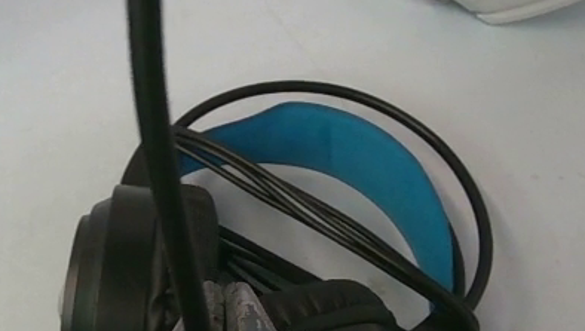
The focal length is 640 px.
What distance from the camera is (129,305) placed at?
8.40 inches

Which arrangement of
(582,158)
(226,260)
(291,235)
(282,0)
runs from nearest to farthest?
(226,260)
(291,235)
(582,158)
(282,0)

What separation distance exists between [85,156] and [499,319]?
0.801ft

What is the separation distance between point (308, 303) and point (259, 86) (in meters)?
0.173

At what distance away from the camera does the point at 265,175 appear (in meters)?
0.290

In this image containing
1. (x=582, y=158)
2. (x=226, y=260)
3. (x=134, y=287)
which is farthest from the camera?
(x=582, y=158)

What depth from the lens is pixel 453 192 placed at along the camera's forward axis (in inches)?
14.75

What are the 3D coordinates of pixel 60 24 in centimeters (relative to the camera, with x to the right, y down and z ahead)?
(-16.2, -9.8, 43.8)

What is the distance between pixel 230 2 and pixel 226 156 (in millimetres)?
204

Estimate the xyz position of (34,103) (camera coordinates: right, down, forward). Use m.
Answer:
(-0.162, -0.039, 0.392)

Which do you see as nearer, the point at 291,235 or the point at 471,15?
the point at 291,235

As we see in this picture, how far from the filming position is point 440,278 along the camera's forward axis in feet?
0.991

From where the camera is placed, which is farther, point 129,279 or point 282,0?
point 282,0

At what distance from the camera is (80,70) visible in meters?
0.412

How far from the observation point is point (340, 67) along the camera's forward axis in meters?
0.431

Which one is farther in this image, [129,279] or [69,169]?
[69,169]

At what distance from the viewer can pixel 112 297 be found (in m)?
0.214

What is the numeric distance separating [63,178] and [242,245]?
115 millimetres

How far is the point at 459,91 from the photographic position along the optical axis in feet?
1.396

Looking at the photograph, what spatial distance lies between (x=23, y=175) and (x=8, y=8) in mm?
155

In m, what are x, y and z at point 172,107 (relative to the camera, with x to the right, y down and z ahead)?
(-0.076, -0.036, 0.399)

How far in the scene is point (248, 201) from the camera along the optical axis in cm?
35.7

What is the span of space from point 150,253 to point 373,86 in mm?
238
